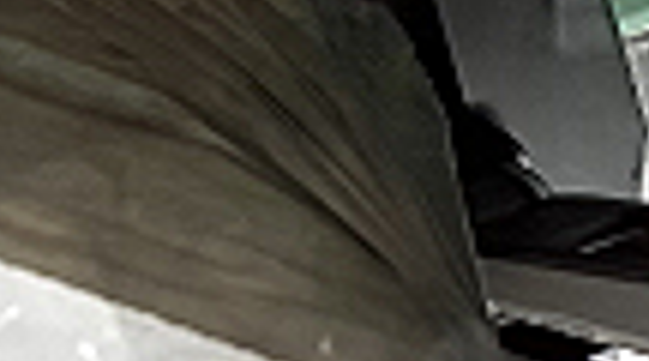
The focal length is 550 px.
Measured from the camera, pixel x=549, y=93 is 54.0cm away.
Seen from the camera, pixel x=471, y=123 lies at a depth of 50.2cm.
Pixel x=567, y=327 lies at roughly 25.9cm from the camera.
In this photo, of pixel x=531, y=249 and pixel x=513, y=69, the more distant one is pixel x=513, y=69.
